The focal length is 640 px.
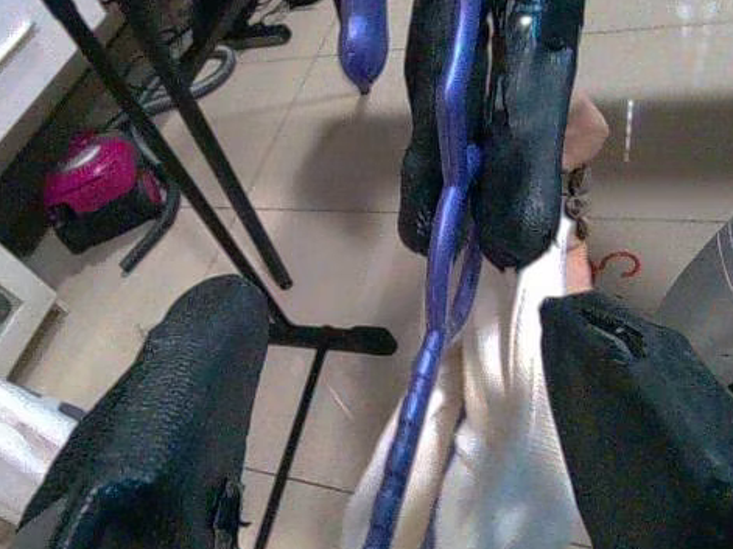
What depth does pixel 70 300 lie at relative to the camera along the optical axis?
1334 millimetres

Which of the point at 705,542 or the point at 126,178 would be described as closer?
the point at 705,542

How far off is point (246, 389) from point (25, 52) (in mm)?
1340

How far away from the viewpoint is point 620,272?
1.045m

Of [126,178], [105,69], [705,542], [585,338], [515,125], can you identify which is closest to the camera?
[705,542]

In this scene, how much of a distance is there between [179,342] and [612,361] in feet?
0.176

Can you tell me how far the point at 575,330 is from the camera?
0.090 meters

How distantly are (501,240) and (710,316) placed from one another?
40.1cm

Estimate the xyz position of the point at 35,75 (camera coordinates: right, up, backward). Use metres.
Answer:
(-0.650, 0.390, -1.208)

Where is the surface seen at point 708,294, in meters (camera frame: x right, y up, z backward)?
(0.245, -0.015, -0.458)

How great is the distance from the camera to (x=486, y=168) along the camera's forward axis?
133mm

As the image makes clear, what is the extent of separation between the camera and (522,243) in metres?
0.127

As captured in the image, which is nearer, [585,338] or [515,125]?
[585,338]

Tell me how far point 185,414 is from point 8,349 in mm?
1308

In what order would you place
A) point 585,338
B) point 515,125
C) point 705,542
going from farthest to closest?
point 515,125, point 585,338, point 705,542

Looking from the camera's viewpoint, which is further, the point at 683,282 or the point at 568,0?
the point at 683,282

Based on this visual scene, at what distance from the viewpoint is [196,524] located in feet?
0.219

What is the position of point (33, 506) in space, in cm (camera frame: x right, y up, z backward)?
(-3.2, -2.2, -6.0)

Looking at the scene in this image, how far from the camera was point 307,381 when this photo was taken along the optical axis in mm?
1080

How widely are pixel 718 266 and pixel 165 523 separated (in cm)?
46.6

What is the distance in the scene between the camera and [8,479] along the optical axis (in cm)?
43.4

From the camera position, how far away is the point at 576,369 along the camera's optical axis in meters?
0.089

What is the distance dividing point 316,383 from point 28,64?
0.830m
